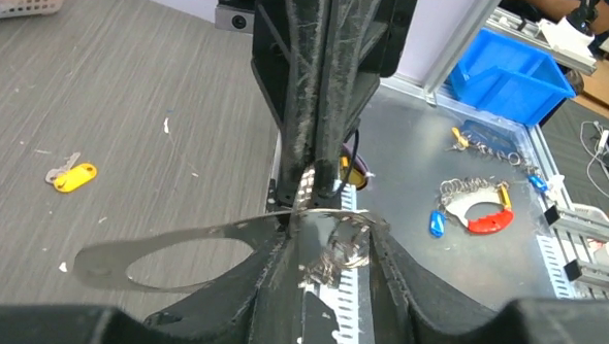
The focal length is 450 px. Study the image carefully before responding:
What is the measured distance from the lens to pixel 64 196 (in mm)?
508

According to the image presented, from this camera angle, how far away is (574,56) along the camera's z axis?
4.181ft

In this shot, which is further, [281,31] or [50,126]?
[50,126]

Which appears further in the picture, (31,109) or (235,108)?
(235,108)

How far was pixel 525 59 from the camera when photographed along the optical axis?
0.99 m

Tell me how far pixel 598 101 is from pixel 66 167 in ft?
13.38

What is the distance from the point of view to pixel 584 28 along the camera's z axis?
50.34 inches

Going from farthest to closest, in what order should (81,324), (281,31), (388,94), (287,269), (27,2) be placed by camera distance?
(388,94) → (27,2) → (281,31) → (287,269) → (81,324)

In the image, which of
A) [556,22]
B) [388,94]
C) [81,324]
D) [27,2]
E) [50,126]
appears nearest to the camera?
[81,324]

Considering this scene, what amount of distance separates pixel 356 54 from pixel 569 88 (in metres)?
0.96

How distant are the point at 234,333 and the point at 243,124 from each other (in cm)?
62.2

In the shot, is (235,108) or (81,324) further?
(235,108)

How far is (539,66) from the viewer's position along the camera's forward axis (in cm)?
99.4

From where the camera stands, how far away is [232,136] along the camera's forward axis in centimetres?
65.0

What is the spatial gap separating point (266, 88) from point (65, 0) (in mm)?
698

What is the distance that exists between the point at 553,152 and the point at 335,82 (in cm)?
296.9

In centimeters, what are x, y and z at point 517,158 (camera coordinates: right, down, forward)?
(43.0, -2.8, 86.6)

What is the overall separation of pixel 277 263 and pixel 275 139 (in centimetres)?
57.3

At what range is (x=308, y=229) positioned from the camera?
0.13 meters

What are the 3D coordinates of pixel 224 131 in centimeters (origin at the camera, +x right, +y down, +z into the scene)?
(-11.3, -5.8, 65.0)

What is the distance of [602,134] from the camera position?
3.02m

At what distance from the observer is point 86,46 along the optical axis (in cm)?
67.0

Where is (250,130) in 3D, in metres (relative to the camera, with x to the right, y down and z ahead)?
(-0.079, -0.062, 0.670)
